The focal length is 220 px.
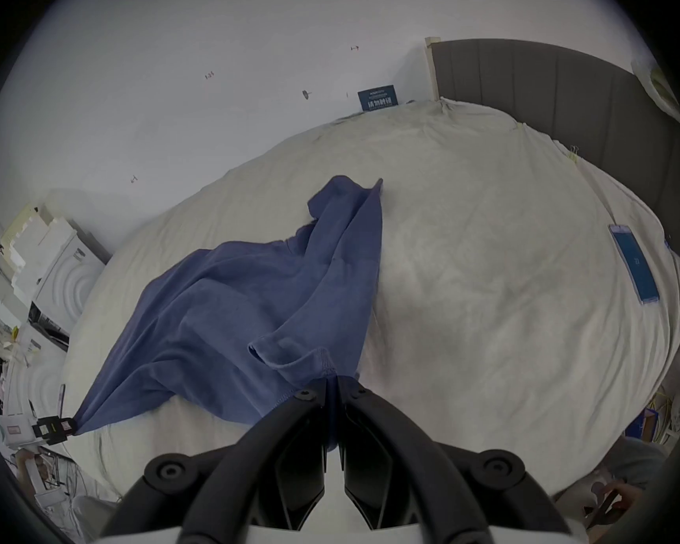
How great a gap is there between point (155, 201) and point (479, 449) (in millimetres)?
1480

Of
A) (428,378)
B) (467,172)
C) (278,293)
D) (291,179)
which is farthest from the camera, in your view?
(291,179)

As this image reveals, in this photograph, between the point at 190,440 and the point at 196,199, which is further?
the point at 196,199

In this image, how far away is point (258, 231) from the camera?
416 millimetres

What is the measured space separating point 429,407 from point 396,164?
0.440 meters

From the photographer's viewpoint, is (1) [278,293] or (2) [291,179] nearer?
(1) [278,293]

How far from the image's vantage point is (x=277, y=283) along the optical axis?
0.296 meters

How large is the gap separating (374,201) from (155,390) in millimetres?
458

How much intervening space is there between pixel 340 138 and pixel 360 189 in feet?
1.410

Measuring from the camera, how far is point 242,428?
20.0 centimetres

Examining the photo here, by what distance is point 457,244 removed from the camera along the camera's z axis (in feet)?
0.883

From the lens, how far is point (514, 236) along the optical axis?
247 millimetres

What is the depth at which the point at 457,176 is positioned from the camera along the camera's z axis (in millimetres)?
352

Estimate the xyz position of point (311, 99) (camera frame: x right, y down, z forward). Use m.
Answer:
(-0.118, -0.761, 0.792)

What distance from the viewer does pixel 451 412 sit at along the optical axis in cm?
16.2

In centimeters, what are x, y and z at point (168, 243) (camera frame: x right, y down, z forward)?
(-54.1, -9.7, 57.2)

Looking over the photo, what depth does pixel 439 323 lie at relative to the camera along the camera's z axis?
219mm

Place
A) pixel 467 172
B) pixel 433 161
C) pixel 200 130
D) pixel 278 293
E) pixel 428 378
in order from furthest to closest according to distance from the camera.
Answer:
pixel 200 130
pixel 433 161
pixel 467 172
pixel 278 293
pixel 428 378

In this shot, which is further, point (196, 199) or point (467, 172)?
point (196, 199)

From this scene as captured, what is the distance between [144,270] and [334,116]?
0.977 metres

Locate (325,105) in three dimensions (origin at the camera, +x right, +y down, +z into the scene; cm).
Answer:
(-6.2, -74.5, 82.3)

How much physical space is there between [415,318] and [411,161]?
1.147 feet

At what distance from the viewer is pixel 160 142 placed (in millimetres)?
720
